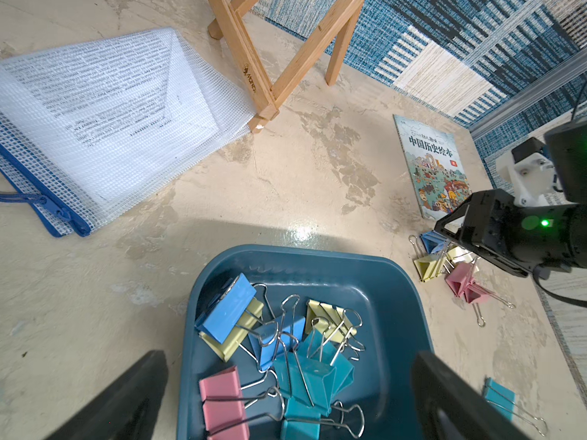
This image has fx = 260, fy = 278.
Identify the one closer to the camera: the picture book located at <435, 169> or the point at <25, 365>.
The point at <25, 365>

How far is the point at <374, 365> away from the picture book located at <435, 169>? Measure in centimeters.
42.3 centimetres

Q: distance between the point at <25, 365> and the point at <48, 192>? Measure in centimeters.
11.3 centimetres

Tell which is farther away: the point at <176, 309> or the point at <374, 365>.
The point at <374, 365>

